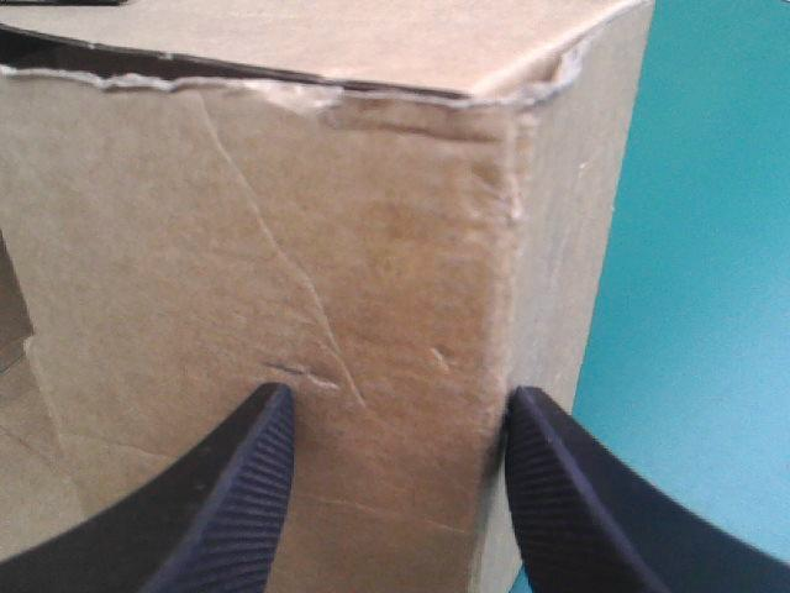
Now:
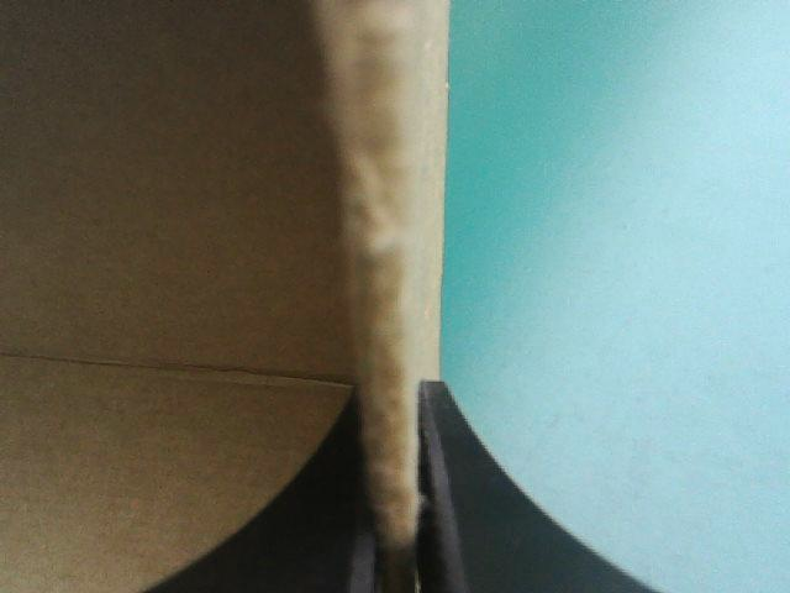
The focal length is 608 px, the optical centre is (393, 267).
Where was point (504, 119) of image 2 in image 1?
[647, 199]
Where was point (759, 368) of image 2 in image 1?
out of view
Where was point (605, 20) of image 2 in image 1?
[769, 128]
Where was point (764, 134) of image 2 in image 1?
out of view
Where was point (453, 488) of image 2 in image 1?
on the gripper
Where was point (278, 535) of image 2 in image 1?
on the gripper
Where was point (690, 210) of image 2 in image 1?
out of view
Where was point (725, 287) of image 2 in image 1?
out of view
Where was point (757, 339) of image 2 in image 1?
out of view
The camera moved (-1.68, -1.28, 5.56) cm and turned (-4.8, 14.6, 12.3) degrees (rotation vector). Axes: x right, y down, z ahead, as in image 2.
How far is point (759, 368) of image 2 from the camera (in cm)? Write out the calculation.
Match in image 1: out of view, so can't triangulate
Estimated depth ≈ 21.9 cm
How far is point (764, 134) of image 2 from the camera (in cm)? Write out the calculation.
Match in image 1: out of view, so can't triangulate
Estimated depth ≈ 27.4 cm
